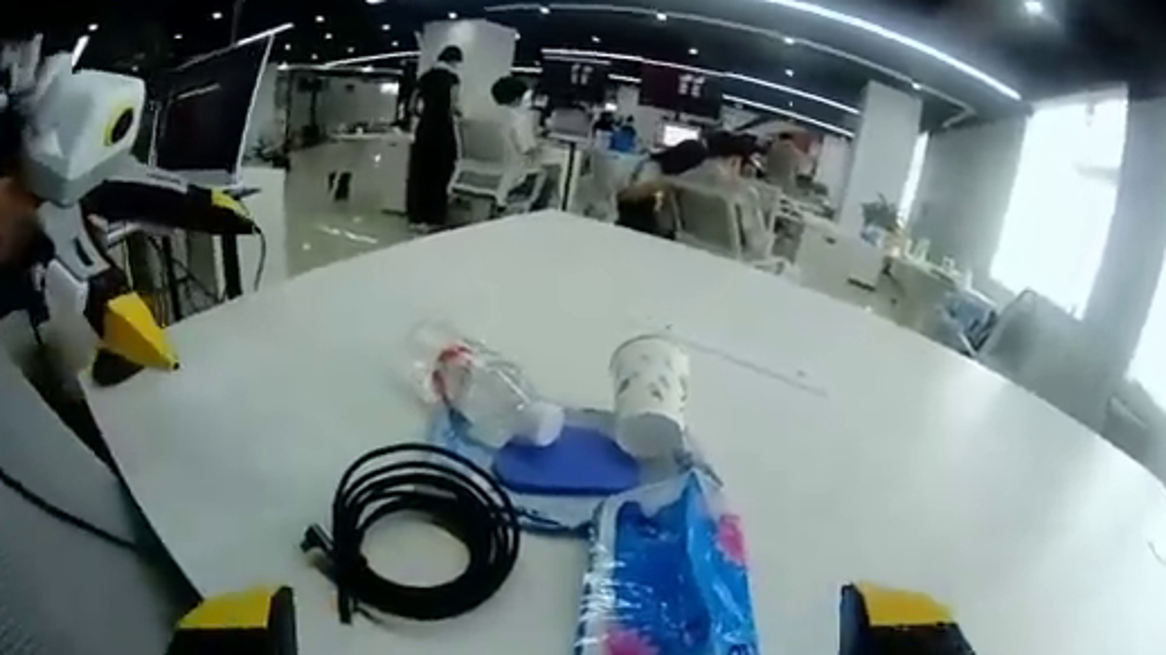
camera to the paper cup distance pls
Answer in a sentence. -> I'd say 375 mm.
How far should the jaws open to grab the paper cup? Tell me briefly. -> The paper cup: about 57 mm.
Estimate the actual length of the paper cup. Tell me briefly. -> Estimated 100 mm.
